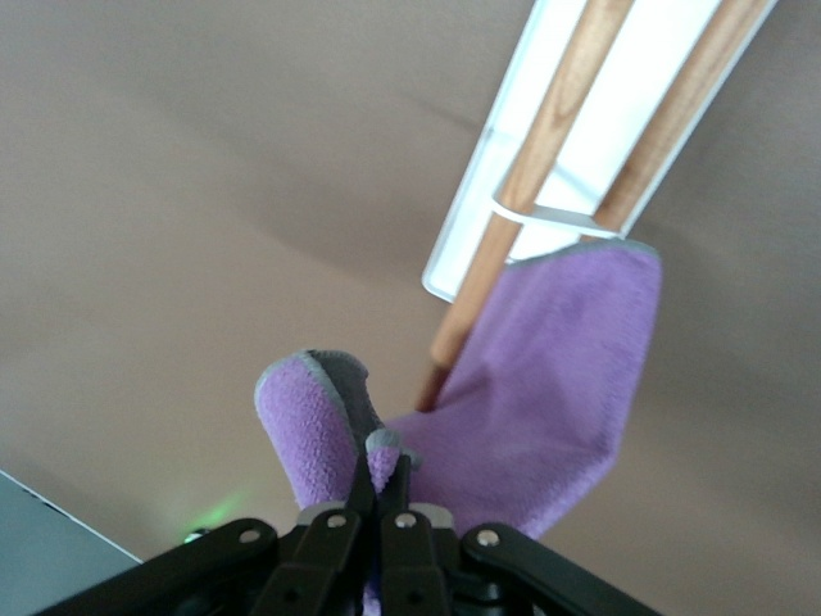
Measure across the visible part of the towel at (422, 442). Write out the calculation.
Actual size ≈ 13.2 cm
Endpoints: (295, 494), (647, 351)
Apparent size = √((647 - 295)² + (494 - 351)²) = 380 px
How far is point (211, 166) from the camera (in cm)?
38.1
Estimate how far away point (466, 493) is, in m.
0.172
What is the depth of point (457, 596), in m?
0.109
